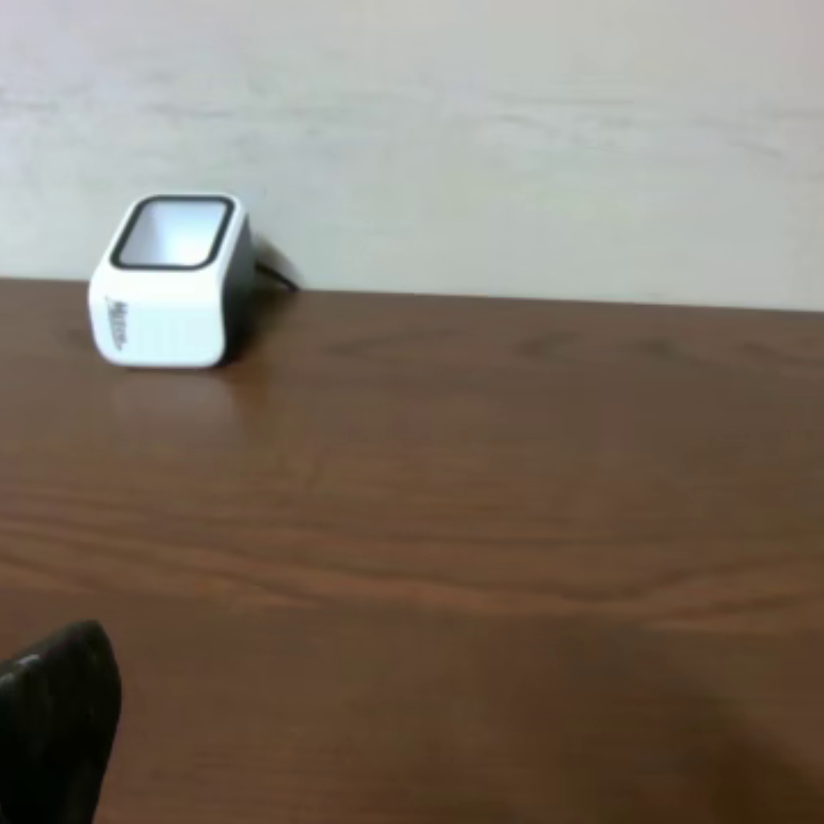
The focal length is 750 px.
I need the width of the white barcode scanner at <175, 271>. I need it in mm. 101 mm
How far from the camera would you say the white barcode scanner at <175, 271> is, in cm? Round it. 48 cm
